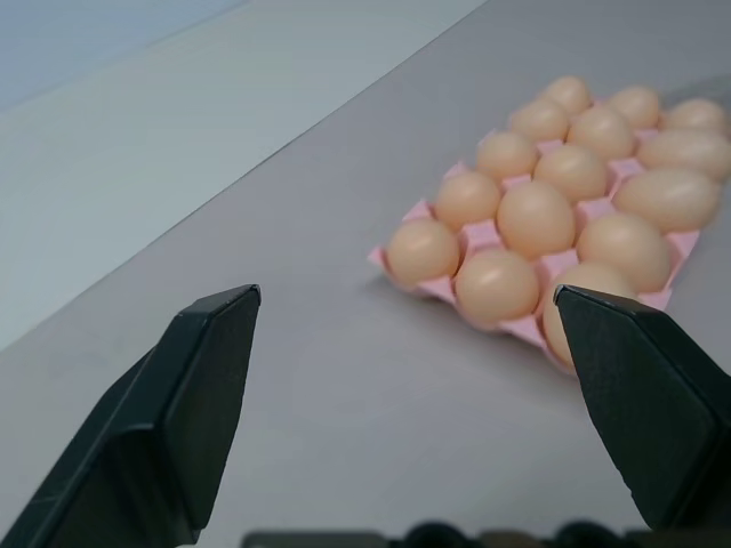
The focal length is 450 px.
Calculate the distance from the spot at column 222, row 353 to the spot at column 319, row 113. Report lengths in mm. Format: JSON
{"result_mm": 372}
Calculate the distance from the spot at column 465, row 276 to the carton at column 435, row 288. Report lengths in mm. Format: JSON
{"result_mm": 16}
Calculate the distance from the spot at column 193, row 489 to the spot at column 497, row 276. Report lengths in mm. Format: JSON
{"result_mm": 160}
